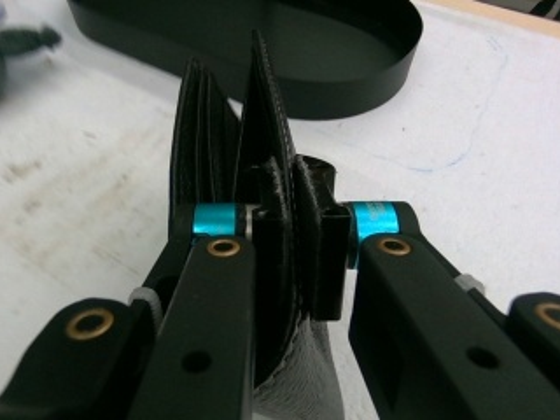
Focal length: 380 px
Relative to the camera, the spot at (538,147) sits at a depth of 240 mm.
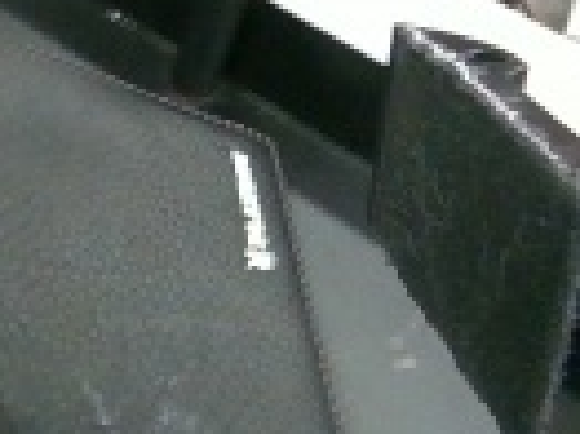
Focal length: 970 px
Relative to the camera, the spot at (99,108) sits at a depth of 211 mm.
